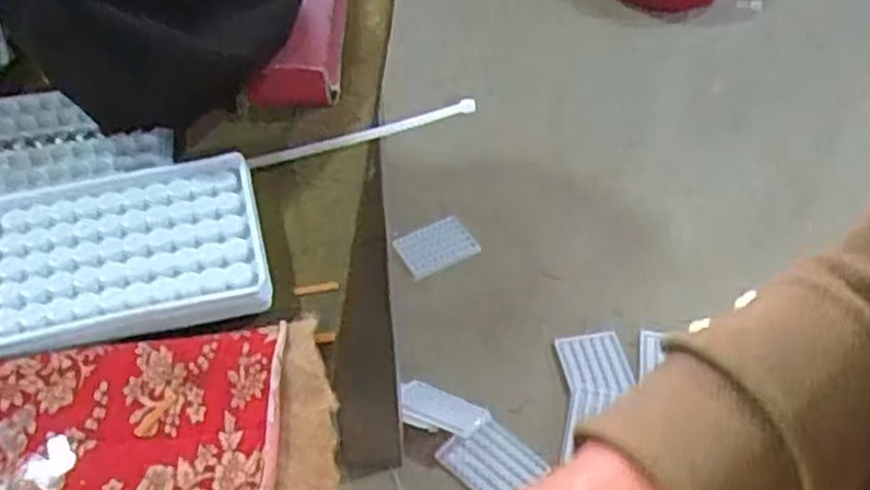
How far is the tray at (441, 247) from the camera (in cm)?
136.4
